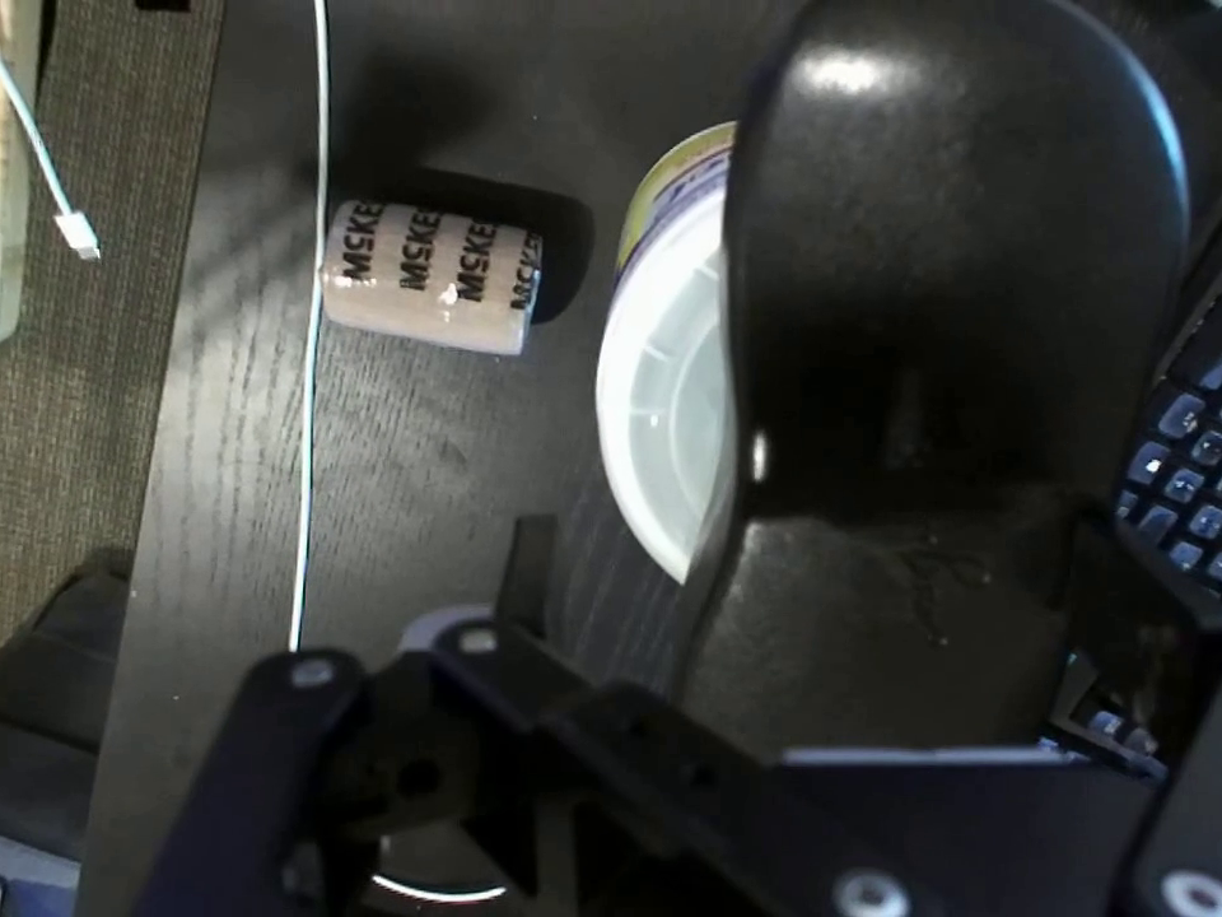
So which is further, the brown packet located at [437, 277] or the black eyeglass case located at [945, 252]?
the brown packet
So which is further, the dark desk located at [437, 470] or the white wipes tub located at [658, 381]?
the dark desk
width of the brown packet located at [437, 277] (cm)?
5.0 cm
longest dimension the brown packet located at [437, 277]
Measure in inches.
3.1 in
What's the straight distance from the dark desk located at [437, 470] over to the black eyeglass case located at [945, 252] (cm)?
32.9 cm
